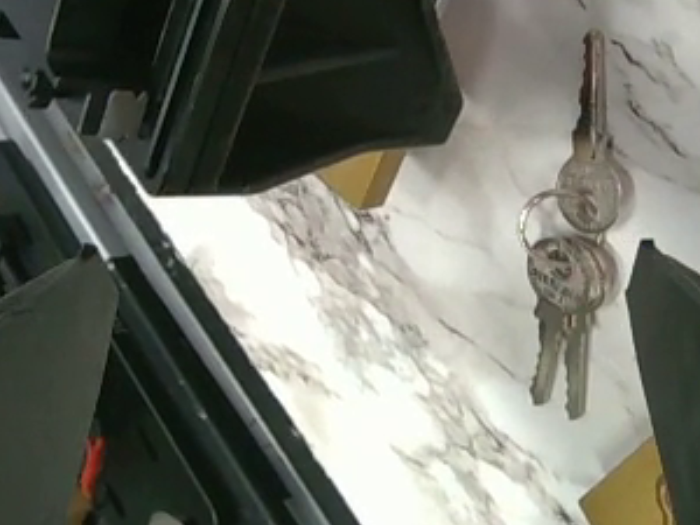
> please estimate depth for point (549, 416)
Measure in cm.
22.7 centimeters
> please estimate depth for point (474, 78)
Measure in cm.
22.2 centimeters
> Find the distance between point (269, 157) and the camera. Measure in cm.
16.8 centimeters
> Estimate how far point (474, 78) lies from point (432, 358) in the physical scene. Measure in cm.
7.7 centimeters
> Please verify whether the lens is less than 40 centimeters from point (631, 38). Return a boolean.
True
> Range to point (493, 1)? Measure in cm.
21.4 centimeters
